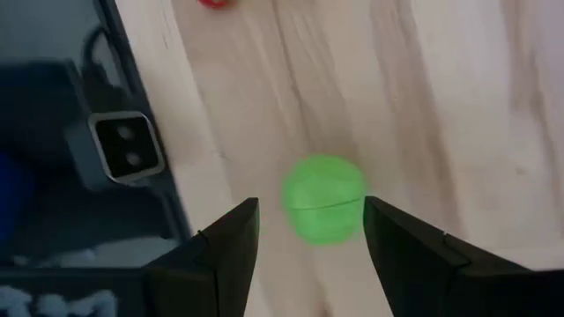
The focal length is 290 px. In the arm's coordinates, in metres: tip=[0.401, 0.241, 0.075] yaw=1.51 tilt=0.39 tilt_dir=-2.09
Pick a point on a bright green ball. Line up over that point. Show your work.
Bright green ball: at (323, 188)
Going straight down, the gripper lands at: (329, 183)
Gap right in the image: about -0.003 m
Gap up in the image: about -0.003 m
Image right, in the arm's axes = (cos(yaw), sin(yaw)) = (cos(1.51), sin(1.51)) = (0.061, 0.998)
Image up, in the arm's axes = (-sin(yaw), cos(yaw)) = (-0.998, 0.061)
Move = gap right * image right + gap up * image up = -0.003 * (0.061, 0.998) + (-0.003) * (-0.998, 0.061) = (0.003, -0.003) m
Target = tip + move = (0.401, 0.241) + (0.003, -0.003) = (0.404, 0.238) m
Length of the move = sqrt(0.003^2 + (-0.003)^2) = 0.004 m
Lined up to begin with (within 0.02 m)? 0.004 < 0.02, so yes
